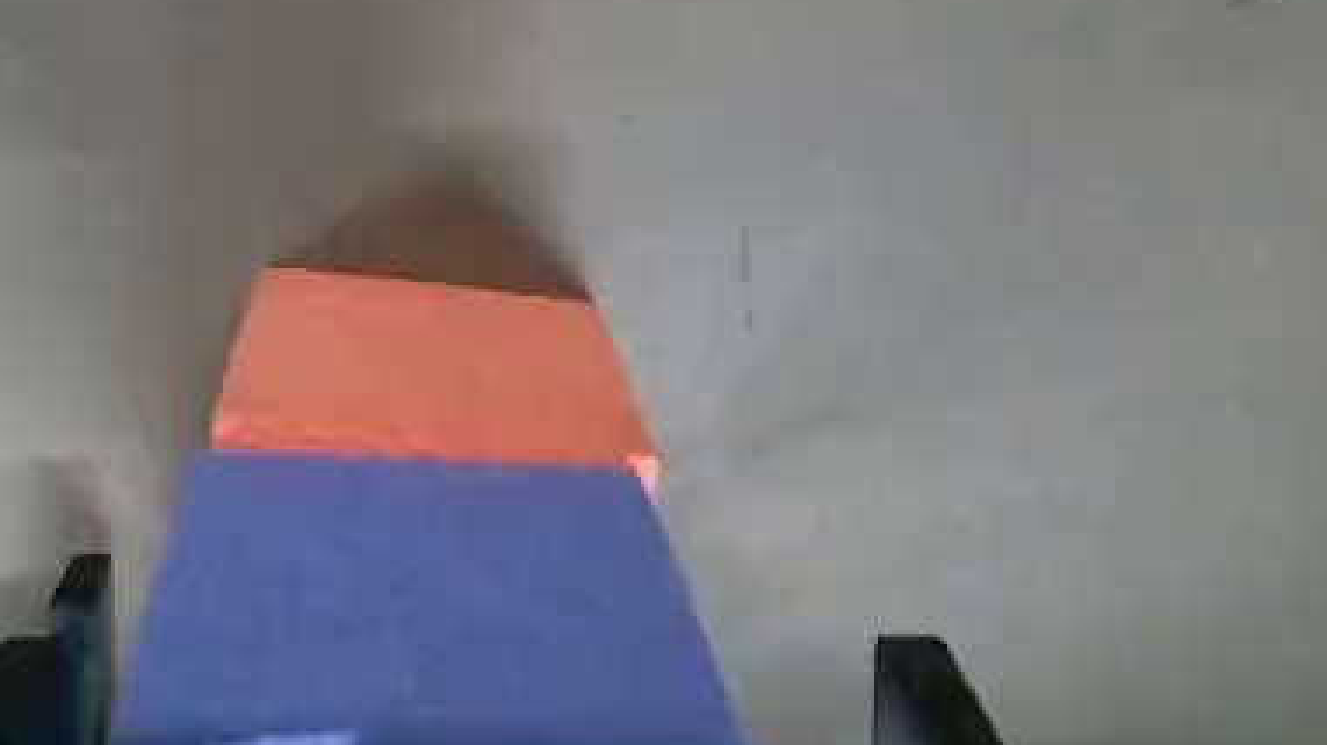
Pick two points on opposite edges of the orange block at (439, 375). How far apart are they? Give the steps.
Actual size ≈ 5.8 cm
Endpoints: (231, 354), (629, 396)
Size in the image = √((629 - 231)² + (396 - 354)²) = 400 px
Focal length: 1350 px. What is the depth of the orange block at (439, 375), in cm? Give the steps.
Distance from the camera = focal length × actual size / size in the image = 1350 × 5.8 / 400 = 19.6 cm
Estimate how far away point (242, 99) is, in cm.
22.4
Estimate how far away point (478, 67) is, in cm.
22.8
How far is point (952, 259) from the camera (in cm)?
24.8
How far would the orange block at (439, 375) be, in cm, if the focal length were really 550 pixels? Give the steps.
Distance from the camera = focal length × actual size / size in the image = 550 × 5.8 / 400 = 8.0 cm
